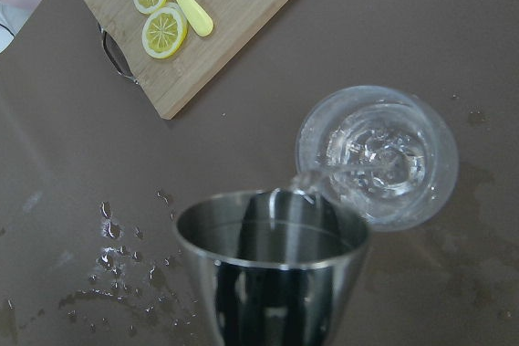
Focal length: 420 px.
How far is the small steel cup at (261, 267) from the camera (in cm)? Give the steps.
Real size ≈ 7.7 cm
Opposite edges: (188, 267), (359, 267)
Apparent size = 359 − 188 = 171 px
Depth = focal length × real size / apparent size = 420 × 7.7 / 171 = 18.9 cm
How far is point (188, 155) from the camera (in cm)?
47.3
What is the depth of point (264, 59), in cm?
44.1
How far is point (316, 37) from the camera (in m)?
0.416
